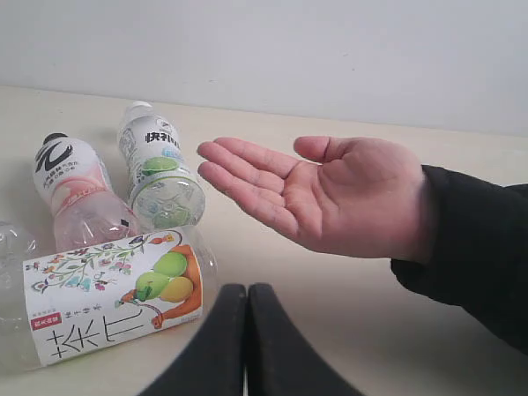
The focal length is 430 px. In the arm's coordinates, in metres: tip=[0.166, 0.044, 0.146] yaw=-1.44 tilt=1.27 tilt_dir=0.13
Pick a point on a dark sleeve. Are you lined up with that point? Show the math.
Dark sleeve: at (475, 248)
Spot straight below the gripper: below the picture
Gap right in the picture ≈ 0.127 m
Gap up in the picture ≈ 0.095 m
Picture right, in the arm's axes = (cos(yaw), sin(yaw)) = (cos(-1.44), sin(-1.44)) = (0.130, -0.991)
Picture up, in the arm's axes = (-sin(yaw), cos(yaw)) = (0.991, 0.130)
Move = gap right × picture right + gap up × picture up = 0.127 × (0.130, -0.991) + 0.095 × (0.991, 0.130) = (0.111, -0.114) m
New position = tip + move = (0.166, 0.044) + (0.111, -0.114) = (0.277, -0.070) m
Distance to move = √(0.111² + (-0.114)²) = 0.159 m
Lined up (within 0.02 m)? 0.159 ≥ 0.02, so no
